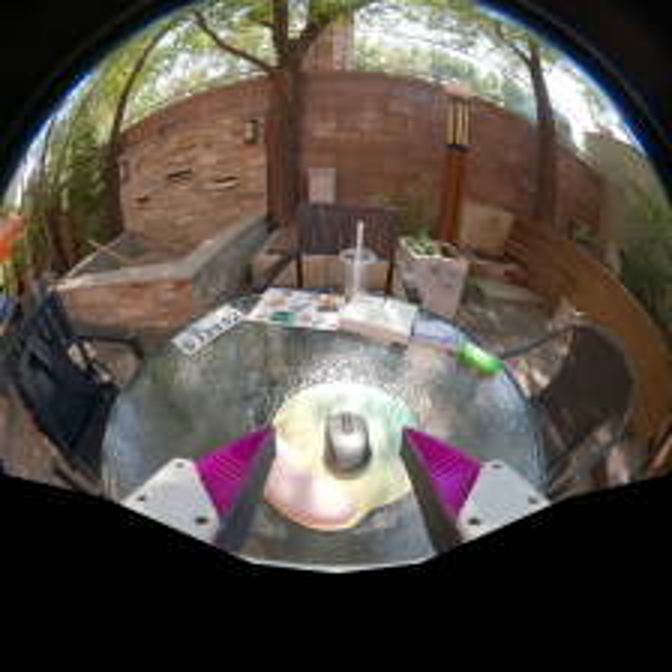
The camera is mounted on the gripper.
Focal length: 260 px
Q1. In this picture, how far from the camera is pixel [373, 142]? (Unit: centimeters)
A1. 253.6 centimeters

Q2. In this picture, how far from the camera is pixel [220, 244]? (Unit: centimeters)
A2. 191.6 centimeters

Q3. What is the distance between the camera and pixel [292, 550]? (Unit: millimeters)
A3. 221 millimeters

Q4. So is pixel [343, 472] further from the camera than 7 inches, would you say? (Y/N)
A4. Y

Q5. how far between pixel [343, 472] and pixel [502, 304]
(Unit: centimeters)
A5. 260.9 centimeters

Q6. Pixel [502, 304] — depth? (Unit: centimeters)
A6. 225.8 centimeters

